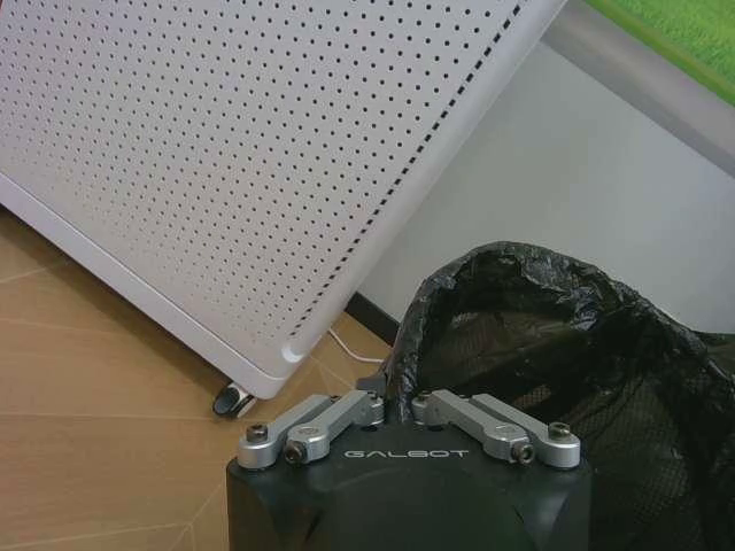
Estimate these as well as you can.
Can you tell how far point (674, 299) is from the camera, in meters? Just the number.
0.866
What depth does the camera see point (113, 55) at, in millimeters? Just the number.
543
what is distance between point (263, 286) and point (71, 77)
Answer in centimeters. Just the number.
35.7
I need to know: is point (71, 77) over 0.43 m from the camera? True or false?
true
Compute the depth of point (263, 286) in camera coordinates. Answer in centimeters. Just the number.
59.0
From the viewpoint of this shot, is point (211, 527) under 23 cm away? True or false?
false
